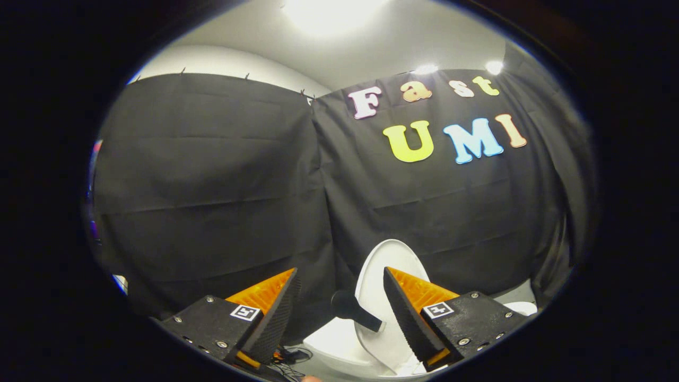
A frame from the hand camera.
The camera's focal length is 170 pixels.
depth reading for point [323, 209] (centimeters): 112.7
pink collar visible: False.
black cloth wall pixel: [212, 185]
